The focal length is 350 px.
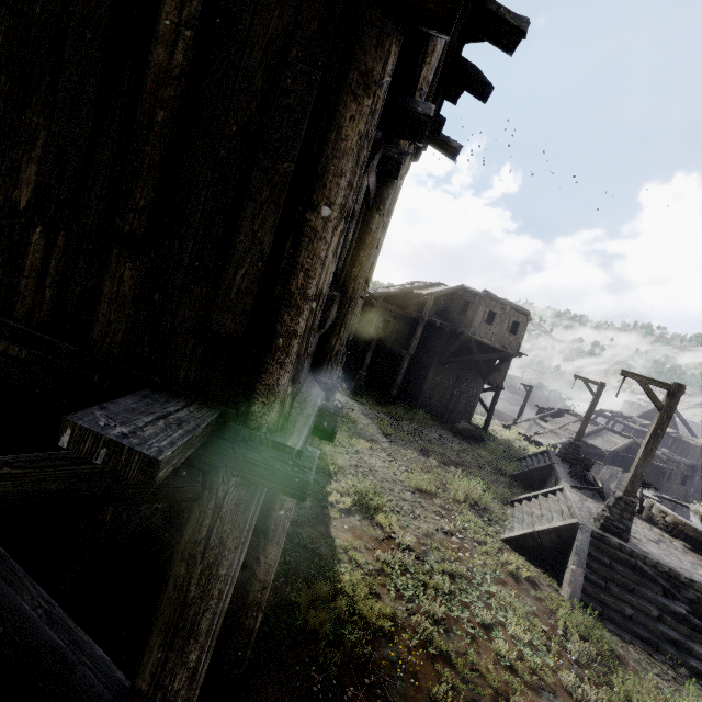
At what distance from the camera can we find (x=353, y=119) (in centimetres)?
202

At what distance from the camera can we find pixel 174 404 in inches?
78.3

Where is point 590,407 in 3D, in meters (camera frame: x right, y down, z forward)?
(13.08, 3.08, 19.16)

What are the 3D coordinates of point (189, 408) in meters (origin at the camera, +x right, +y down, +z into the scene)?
(-0.92, 0.33, 2.00)

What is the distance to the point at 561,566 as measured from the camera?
399 inches

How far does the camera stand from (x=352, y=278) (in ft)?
13.7

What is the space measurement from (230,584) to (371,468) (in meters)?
10.9

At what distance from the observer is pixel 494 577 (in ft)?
28.8

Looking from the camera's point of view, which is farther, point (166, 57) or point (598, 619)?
point (598, 619)

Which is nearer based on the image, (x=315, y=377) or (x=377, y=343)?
(x=315, y=377)

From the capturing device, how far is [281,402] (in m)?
2.15

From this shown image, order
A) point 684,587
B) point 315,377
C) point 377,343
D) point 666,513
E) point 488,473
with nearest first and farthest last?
1. point 315,377
2. point 684,587
3. point 666,513
4. point 488,473
5. point 377,343

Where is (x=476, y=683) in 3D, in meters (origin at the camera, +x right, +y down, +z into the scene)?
(2.04, 5.41, 5.70)

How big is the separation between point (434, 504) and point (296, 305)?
11.4 meters

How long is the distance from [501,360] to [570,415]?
13763 millimetres

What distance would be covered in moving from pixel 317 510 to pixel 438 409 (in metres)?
18.8

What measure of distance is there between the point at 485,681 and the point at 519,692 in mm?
611

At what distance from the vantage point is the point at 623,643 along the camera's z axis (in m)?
8.09

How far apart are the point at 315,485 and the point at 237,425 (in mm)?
8592

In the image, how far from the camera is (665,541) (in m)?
11.7

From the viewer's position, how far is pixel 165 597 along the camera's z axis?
2.17 metres

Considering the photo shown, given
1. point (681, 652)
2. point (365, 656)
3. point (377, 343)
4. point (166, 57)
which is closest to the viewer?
point (166, 57)

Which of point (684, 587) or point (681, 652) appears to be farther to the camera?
point (684, 587)
